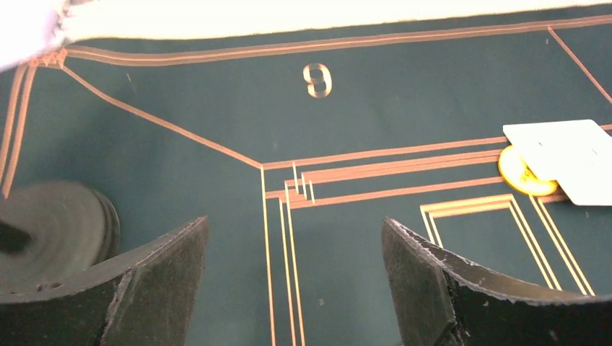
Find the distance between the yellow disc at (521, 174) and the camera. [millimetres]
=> 255mm.
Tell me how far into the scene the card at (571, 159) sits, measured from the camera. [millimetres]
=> 258mm.
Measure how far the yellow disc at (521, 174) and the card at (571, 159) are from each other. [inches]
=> 1.8in.
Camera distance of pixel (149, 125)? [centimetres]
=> 29.0cm.
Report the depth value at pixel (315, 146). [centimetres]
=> 27.7cm.
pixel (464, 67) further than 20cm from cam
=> Yes.
